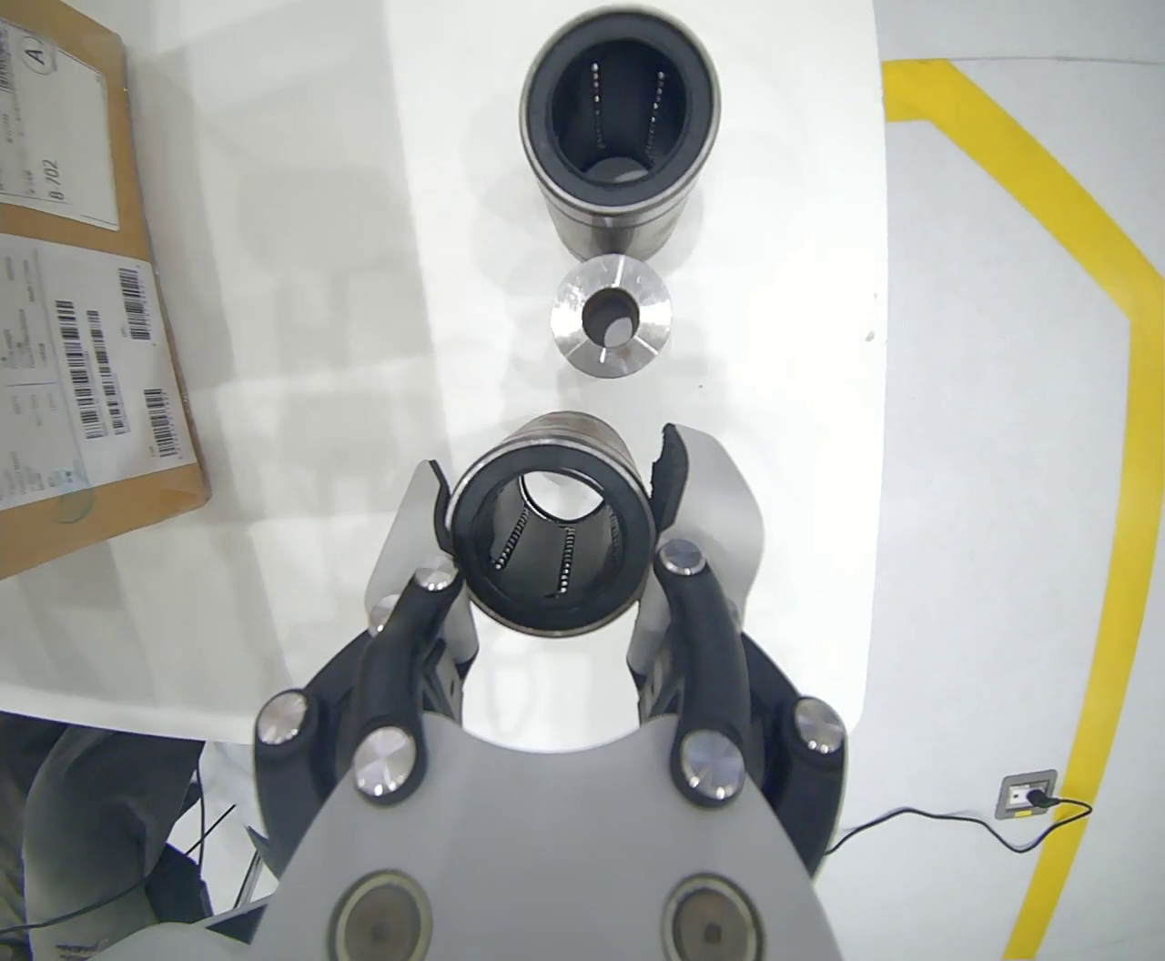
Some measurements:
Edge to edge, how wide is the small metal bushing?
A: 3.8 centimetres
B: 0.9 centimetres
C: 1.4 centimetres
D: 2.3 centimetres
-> A
